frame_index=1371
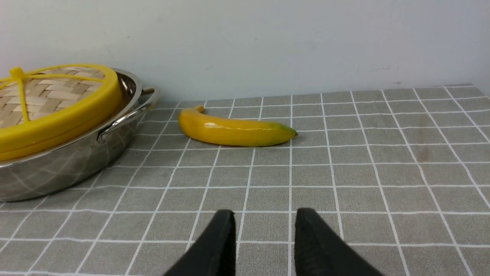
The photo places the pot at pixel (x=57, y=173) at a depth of 39.8cm.
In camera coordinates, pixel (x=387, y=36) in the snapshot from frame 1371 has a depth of 54.4cm.
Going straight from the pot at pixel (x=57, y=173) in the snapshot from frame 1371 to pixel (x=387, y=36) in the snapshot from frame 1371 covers 49.9cm.
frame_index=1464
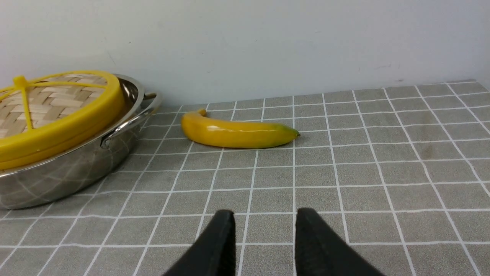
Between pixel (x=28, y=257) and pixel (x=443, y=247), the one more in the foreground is pixel (x=443, y=247).
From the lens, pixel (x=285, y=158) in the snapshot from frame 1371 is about 44.5cm away.
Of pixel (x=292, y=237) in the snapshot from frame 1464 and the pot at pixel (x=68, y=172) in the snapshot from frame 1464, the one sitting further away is the pot at pixel (x=68, y=172) in the snapshot from frame 1464.
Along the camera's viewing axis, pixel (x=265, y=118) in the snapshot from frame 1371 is 54.2cm out.
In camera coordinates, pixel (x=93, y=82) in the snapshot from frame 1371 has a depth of 45.1cm.
